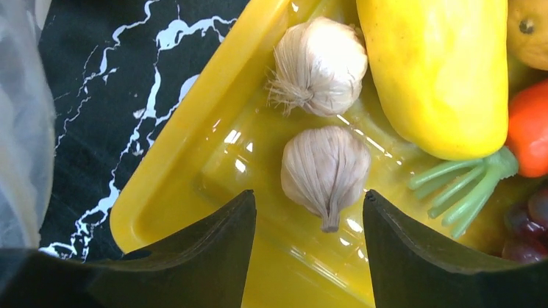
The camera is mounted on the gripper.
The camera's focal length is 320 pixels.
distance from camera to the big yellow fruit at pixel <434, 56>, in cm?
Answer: Looks like 13.1 cm.
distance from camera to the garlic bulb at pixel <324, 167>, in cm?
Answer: Looks like 15.1 cm.
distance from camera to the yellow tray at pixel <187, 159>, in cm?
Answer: Looks like 14.4 cm.
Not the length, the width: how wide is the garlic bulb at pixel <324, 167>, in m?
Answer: Maybe 0.044 m.
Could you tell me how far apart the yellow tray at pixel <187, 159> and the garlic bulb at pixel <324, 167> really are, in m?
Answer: Straight line: 0.062 m.
